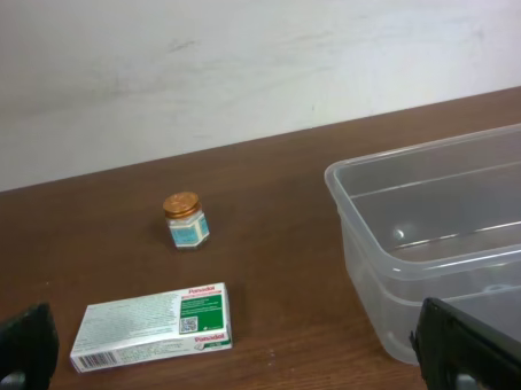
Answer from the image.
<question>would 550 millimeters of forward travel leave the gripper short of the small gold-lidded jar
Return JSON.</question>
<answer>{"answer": false}</answer>
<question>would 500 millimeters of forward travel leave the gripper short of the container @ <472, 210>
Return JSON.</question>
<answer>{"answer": false}</answer>
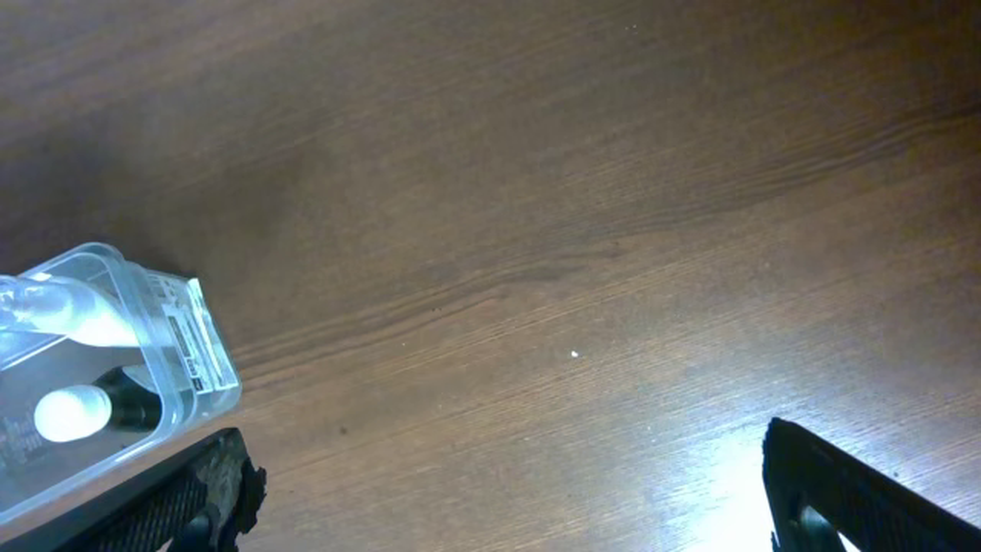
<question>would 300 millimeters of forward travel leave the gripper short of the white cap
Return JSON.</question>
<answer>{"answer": false}</answer>
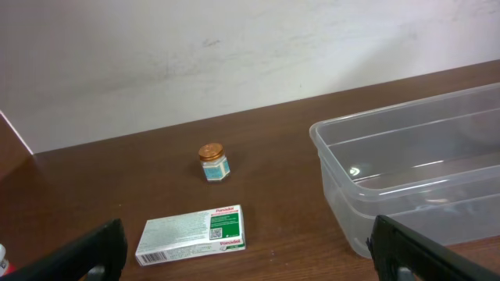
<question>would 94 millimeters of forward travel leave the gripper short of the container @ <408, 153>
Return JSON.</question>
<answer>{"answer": true}</answer>
